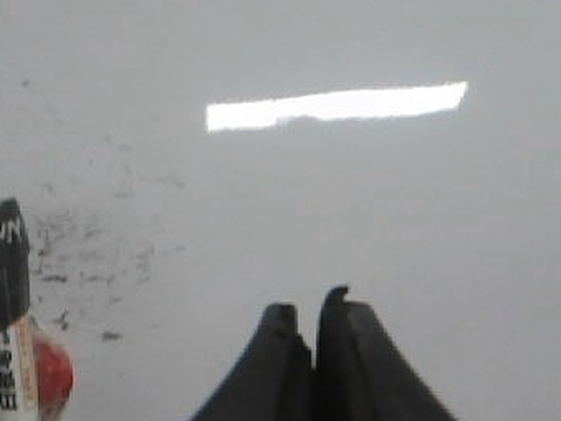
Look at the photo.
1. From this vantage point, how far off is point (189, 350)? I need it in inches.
Approximately 13.0 in.
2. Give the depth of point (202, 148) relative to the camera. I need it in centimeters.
That's 32.6 cm.
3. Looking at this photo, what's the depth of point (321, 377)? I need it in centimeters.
11.4 cm or so.
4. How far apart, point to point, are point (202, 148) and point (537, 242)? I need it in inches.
Approximately 6.0 in.
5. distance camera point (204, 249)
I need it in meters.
Depth: 0.329 m.
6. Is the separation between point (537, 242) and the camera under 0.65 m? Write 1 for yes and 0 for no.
1
